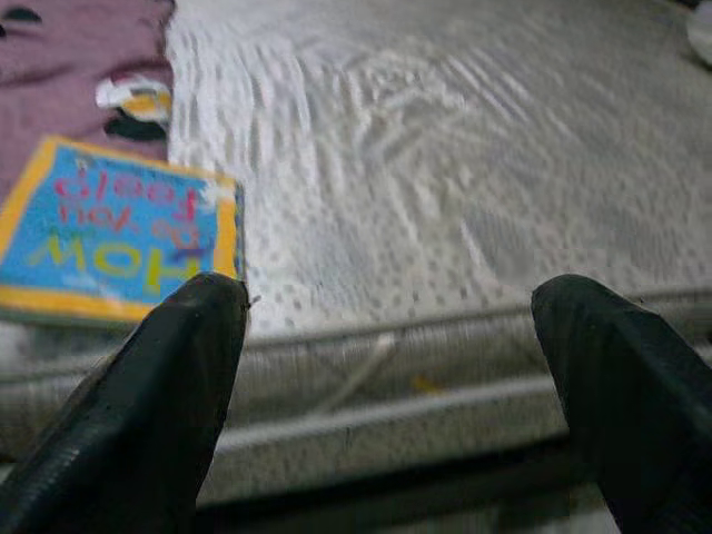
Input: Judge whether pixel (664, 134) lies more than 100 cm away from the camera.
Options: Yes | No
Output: No
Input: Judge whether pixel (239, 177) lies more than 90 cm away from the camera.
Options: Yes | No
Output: No
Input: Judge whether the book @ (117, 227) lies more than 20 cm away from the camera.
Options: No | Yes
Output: Yes
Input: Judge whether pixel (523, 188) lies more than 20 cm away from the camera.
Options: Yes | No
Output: Yes
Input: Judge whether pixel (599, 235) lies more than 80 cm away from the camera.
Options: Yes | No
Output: No
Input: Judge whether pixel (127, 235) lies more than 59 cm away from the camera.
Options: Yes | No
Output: No
